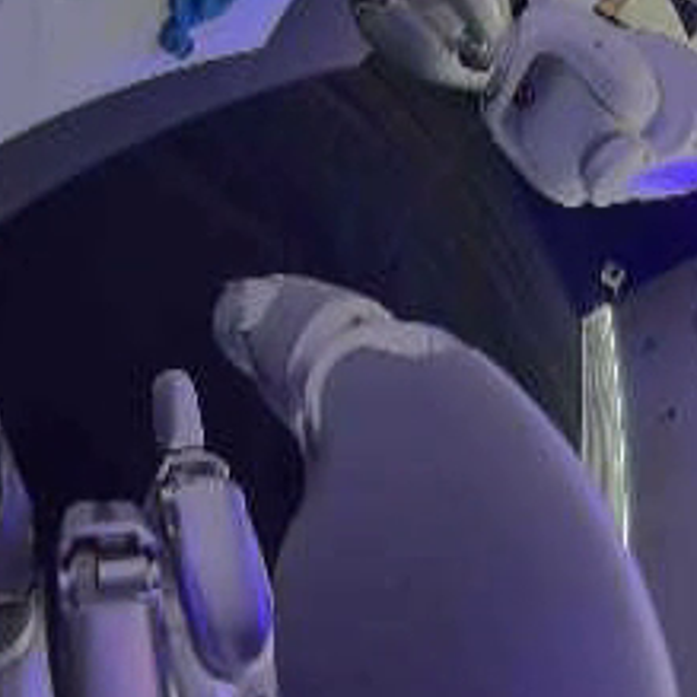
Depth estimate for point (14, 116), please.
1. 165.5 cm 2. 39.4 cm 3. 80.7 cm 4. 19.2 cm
4
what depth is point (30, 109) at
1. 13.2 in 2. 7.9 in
2
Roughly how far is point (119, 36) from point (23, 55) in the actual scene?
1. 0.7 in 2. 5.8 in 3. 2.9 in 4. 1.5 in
3
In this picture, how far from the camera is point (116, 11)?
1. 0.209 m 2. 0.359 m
1
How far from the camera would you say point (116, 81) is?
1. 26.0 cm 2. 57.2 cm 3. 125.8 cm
1
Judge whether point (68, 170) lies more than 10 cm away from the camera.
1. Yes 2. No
1
